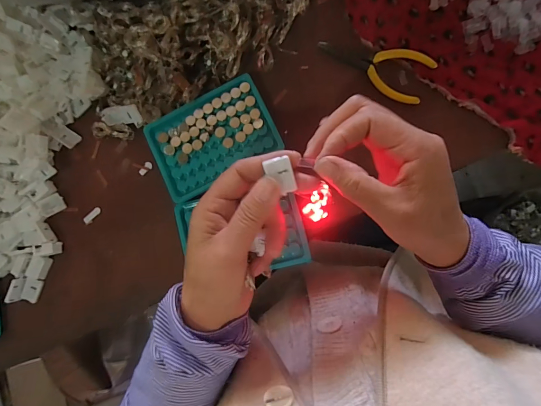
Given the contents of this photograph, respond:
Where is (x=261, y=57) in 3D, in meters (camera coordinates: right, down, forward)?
(-0.010, -0.160, 0.350)

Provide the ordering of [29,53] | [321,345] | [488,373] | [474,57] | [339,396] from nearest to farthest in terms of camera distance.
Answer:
1. [488,373]
2. [339,396]
3. [321,345]
4. [474,57]
5. [29,53]

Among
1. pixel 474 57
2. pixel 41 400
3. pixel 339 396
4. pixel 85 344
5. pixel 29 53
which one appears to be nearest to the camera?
pixel 339 396

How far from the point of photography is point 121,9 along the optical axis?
1.126 ft

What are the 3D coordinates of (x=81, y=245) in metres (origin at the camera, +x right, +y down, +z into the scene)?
(-0.223, 0.050, 0.375)

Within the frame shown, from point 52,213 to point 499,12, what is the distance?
538 millimetres

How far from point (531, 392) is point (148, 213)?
1.215ft

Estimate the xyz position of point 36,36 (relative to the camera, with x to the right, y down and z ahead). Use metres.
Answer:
(-0.268, -0.190, 0.365)

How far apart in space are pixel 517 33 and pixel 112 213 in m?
0.478

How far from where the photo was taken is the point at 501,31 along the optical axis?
328 millimetres

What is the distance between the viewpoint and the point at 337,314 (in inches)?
12.91

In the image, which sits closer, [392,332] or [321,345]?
[392,332]

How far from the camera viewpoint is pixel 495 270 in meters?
0.235

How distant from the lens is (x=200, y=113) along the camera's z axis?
1.129 feet

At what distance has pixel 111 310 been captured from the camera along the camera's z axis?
0.370m

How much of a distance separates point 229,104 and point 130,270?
0.220 metres

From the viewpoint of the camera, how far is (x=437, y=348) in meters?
0.228

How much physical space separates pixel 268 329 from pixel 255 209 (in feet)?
0.620

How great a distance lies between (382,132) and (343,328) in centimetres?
19.4

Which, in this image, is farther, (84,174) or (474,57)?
(84,174)

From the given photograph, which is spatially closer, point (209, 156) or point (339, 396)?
point (339, 396)

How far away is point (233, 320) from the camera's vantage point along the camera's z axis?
25.8 cm

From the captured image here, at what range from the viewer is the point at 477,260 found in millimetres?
232
